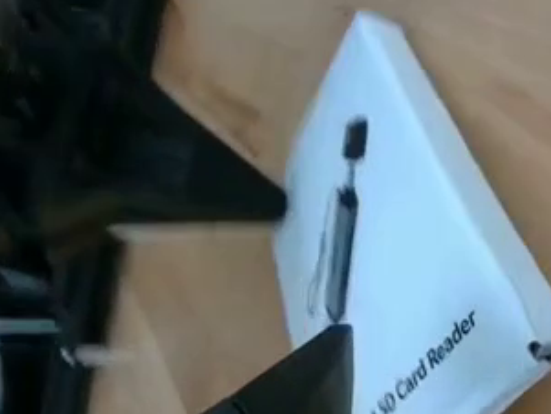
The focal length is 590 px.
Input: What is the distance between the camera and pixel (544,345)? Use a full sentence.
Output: In camera coordinates, pixel (544,345) has a depth of 0.091 metres.
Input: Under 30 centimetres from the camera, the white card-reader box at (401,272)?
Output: Yes.
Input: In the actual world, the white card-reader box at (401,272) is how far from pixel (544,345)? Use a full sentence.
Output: The real-world distance between the white card-reader box at (401,272) and pixel (544,345) is approximately 0.041 metres.
